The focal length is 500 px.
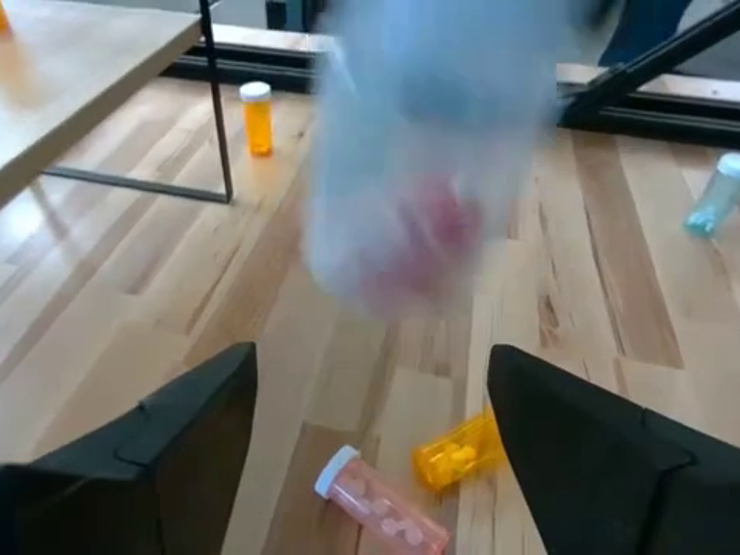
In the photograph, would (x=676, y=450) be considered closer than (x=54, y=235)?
Yes

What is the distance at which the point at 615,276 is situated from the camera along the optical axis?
0.38 m

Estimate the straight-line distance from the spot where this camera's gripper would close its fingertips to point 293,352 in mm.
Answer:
210

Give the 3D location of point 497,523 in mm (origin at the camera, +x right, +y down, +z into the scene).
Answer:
(62, 121, 247)

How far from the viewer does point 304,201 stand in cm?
42.5

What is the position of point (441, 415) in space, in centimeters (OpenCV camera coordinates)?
(4.1, 7.9, 28.8)

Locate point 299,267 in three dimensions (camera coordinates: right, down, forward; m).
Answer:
(-0.052, -0.007, 0.367)

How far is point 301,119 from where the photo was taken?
1.739 feet

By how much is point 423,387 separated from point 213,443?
0.773ft

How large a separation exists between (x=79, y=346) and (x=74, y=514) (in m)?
0.31

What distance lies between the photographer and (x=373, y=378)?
11.92 inches

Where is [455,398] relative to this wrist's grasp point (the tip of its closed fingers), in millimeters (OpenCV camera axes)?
(47, 51, 186)

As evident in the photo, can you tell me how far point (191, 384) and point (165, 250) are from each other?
320mm

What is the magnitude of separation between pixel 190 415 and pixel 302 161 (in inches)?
16.70

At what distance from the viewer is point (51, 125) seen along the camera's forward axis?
20.9cm

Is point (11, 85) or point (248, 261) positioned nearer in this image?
point (11, 85)

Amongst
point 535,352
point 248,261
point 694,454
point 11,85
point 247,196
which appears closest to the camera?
point 694,454

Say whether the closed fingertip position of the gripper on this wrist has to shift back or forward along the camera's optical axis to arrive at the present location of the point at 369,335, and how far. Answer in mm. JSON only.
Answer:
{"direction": "forward", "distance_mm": 216}

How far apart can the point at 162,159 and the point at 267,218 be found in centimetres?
13.9

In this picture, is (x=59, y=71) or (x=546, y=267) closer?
(x=59, y=71)

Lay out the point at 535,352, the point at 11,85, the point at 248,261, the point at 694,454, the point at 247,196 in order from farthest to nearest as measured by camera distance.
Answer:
the point at 247,196 > the point at 248,261 > the point at 535,352 > the point at 11,85 > the point at 694,454

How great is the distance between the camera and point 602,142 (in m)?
0.53

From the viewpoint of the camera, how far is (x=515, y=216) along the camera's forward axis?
428 mm

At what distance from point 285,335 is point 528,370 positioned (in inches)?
9.62

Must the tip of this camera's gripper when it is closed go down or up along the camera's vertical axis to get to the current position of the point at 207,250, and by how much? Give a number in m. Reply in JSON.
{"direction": "up", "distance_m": 0.041}

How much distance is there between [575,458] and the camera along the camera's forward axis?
7.8 cm

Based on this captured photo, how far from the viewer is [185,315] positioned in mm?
327
